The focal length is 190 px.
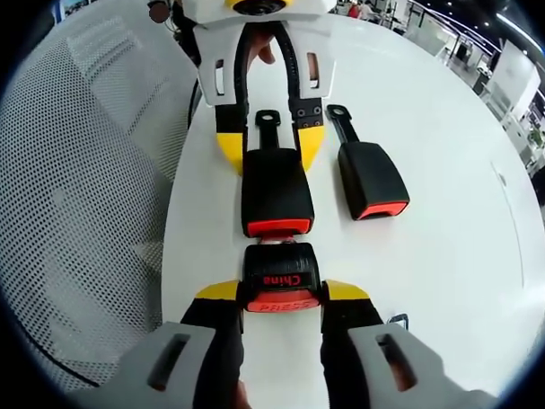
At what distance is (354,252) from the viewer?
0.484 feet

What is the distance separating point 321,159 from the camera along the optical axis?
7.45 inches

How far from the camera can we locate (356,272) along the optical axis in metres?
0.14

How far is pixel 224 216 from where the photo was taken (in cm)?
16.3

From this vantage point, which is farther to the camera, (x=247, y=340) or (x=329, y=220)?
(x=329, y=220)

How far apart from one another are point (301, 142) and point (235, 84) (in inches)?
2.82

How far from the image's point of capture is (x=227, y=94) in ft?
0.39

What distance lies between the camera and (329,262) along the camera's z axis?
5.69 inches

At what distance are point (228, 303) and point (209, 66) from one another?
0.15 metres

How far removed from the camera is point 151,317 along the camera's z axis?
0.12 m

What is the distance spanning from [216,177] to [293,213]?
0.299ft

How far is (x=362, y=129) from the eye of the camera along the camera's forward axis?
21.4 centimetres

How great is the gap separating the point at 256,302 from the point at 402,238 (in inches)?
5.74

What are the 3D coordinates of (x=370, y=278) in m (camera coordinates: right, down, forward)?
(0.082, 0.062, 0.137)

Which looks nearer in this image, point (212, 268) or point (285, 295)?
point (285, 295)

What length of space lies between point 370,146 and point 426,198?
104 mm

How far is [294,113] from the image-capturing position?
13.7 cm

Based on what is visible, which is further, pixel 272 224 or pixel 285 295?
pixel 272 224

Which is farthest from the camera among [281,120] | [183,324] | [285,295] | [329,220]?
[281,120]

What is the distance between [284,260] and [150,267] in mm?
125

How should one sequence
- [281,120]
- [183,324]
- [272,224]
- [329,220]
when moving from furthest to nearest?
[281,120] → [329,220] → [272,224] → [183,324]

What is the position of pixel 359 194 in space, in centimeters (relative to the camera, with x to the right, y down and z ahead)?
(6.8, -0.8, 13.9)

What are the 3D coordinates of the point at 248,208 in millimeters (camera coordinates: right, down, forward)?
(-17, 3, 136)
